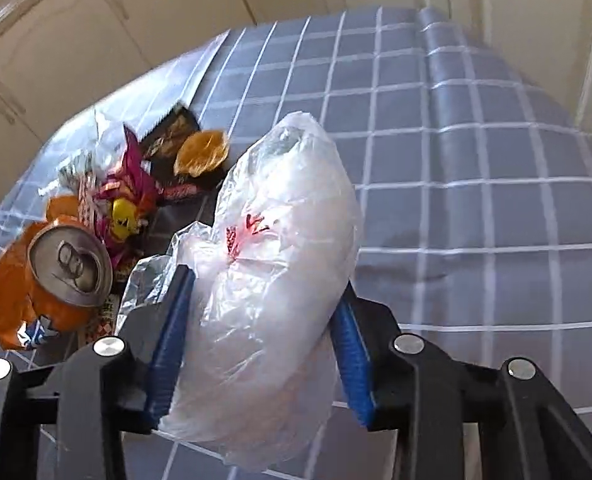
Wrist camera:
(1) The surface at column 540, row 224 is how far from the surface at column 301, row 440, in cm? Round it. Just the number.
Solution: 14
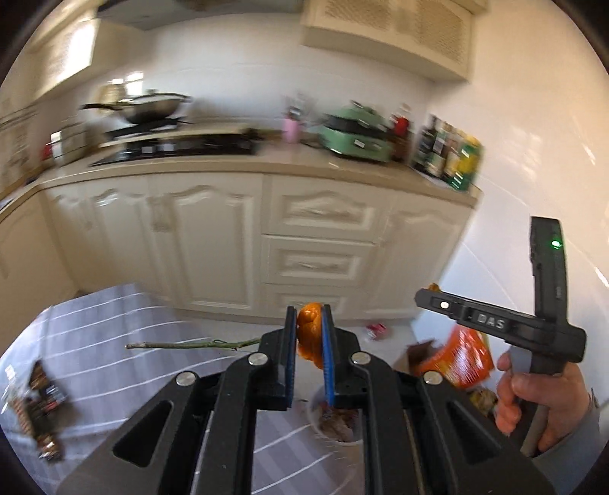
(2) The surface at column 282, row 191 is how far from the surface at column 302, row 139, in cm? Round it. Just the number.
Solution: 49
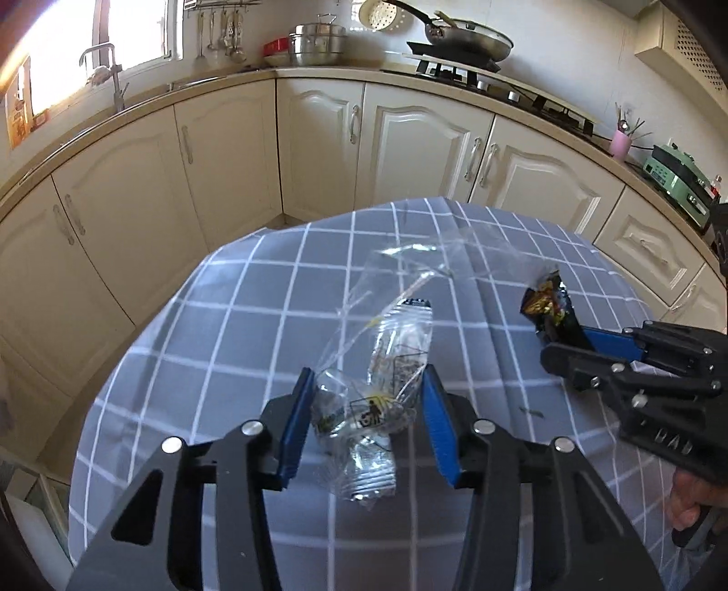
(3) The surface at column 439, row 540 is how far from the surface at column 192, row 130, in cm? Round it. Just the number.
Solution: 104
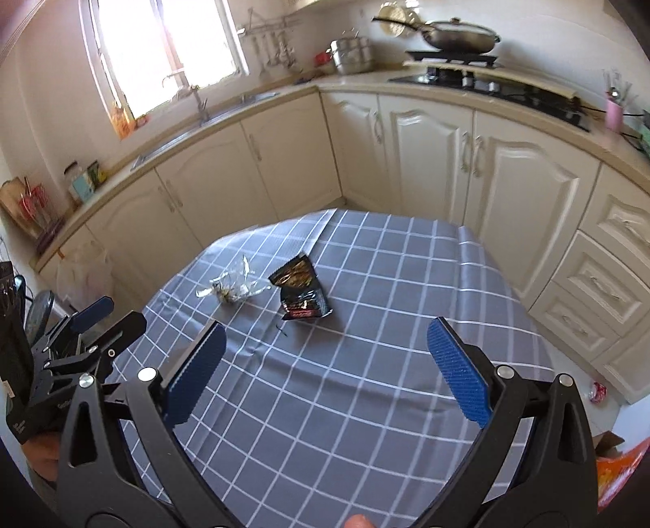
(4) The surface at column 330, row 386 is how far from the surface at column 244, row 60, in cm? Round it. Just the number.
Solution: 178
